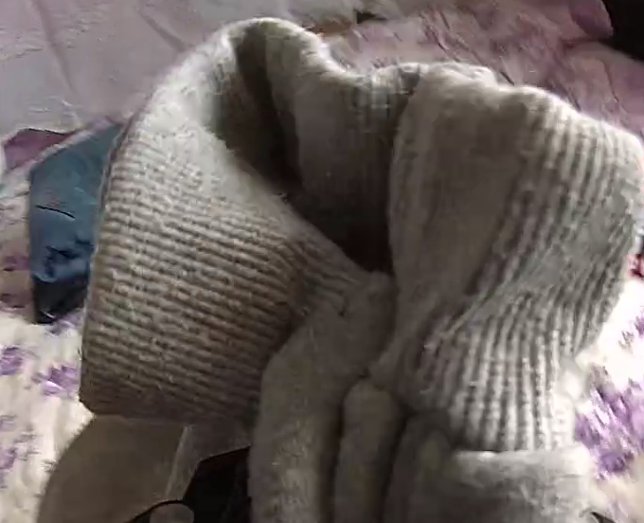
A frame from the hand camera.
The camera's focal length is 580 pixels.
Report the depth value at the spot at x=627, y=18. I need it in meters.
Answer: 0.787 meters
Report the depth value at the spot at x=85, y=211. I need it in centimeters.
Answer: 48.6 centimeters
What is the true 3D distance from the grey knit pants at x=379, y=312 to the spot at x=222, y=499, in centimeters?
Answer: 4.2 centimeters
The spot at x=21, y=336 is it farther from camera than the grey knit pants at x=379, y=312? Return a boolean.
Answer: true
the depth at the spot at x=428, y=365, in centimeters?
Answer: 7.3 centimeters
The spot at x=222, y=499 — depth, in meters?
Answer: 0.092 meters
